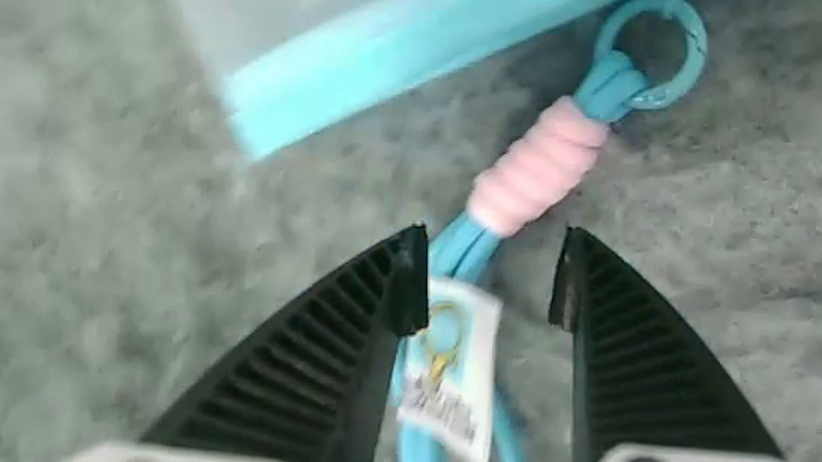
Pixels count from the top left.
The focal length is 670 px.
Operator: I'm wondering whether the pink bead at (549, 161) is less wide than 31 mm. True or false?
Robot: true
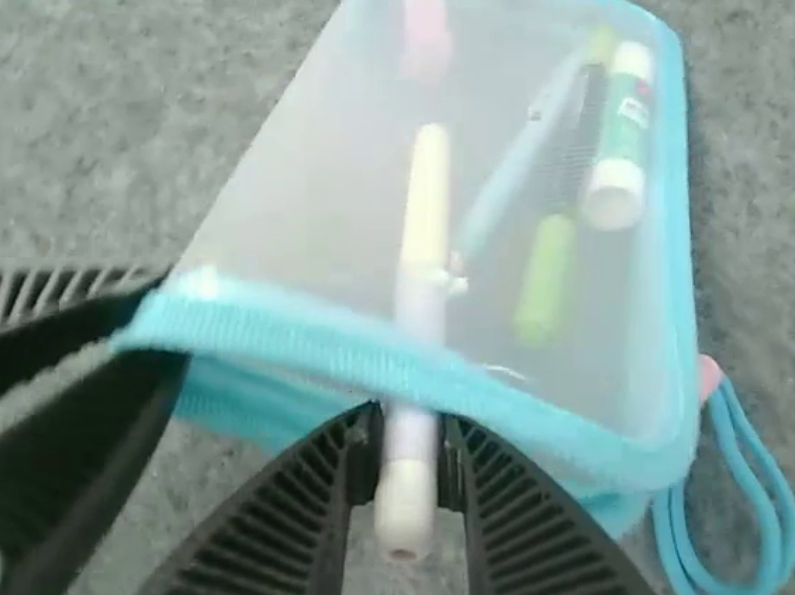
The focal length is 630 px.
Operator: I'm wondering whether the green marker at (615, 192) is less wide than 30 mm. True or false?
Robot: true
